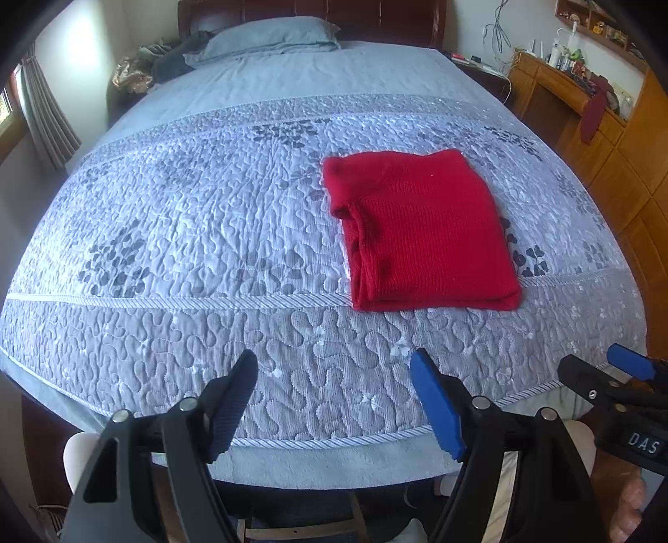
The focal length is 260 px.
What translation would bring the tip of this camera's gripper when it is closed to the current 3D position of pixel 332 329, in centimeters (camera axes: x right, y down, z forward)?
(-0.2, 1.2, 13.4)

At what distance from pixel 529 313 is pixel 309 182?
376 millimetres

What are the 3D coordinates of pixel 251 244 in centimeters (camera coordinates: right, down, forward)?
(-11.0, -5.4, 33.0)

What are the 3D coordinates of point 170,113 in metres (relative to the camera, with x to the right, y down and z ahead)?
(-0.567, -0.593, 0.603)

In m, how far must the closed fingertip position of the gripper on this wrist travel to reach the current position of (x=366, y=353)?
0.129

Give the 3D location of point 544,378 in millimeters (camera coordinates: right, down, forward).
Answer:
(258, 115, 220)

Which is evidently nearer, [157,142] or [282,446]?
[282,446]

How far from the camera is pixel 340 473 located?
0.207 m

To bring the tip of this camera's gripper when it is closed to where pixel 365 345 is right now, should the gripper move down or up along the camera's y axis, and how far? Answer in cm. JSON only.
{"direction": "down", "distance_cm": 2.7}

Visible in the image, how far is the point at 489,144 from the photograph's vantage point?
443mm

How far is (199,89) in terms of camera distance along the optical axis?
690 millimetres

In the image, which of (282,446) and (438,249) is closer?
(282,446)

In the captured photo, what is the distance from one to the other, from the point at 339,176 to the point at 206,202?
0.743 feet

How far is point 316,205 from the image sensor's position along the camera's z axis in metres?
0.358

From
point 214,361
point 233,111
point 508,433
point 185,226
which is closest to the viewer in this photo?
point 508,433

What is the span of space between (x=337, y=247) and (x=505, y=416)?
10.65 inches

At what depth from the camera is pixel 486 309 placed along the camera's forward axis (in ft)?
0.873

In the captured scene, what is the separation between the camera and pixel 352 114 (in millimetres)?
518

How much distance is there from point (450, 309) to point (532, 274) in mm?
161

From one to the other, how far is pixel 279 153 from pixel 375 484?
542 mm

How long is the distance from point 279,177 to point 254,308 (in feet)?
0.803

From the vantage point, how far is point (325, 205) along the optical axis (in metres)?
0.358

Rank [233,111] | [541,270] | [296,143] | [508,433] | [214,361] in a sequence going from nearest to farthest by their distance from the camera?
[508,433] → [214,361] → [541,270] → [296,143] → [233,111]

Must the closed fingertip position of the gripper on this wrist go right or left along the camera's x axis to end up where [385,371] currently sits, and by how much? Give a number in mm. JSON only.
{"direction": "right", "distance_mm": 52}

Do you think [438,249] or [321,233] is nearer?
[438,249]

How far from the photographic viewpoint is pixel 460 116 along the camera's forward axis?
1.701ft

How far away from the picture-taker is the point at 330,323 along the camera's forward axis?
10.55 inches
